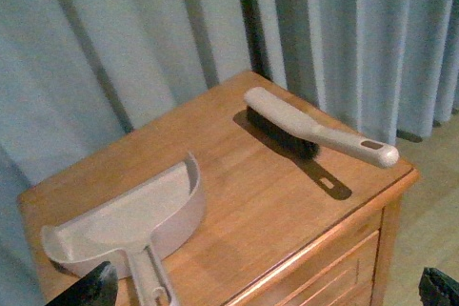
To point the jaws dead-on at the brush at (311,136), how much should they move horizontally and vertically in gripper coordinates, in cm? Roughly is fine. 9 centimeters to the right and 10 centimeters down
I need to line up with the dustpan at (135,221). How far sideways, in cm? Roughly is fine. 14 centimeters to the left
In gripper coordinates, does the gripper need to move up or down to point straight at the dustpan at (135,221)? down
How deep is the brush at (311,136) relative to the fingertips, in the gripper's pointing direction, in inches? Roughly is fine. 14 inches
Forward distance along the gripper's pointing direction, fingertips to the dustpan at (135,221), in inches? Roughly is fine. 14 inches
